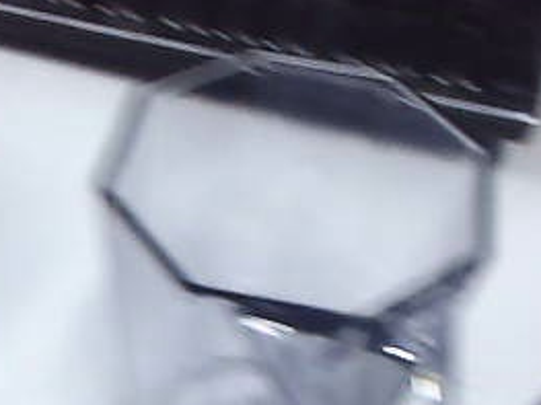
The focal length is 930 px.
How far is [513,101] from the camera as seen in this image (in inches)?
13.01

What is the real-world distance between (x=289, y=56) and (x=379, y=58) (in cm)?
3.3

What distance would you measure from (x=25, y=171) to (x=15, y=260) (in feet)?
0.138

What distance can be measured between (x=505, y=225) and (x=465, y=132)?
3.6 cm

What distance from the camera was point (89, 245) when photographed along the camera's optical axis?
1.001 ft

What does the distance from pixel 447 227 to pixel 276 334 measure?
0.175 metres

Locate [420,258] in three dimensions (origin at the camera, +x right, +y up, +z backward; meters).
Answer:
(0.051, -0.019, -0.317)

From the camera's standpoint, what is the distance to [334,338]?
6.43 inches

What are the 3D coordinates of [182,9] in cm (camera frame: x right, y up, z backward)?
(-3.2, 7.0, -35.0)

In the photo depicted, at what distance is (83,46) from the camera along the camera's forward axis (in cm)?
36.2

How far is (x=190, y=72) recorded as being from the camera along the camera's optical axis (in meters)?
0.358

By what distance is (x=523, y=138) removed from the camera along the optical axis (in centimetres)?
33.8

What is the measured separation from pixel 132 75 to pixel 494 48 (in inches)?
5.36

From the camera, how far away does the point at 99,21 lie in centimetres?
35.2

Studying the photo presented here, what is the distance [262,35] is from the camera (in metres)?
0.344

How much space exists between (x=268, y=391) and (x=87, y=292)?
12.7cm

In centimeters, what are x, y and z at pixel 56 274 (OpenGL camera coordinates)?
(-6.8, -2.3, -29.4)

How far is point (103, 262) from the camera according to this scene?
30.0 centimetres
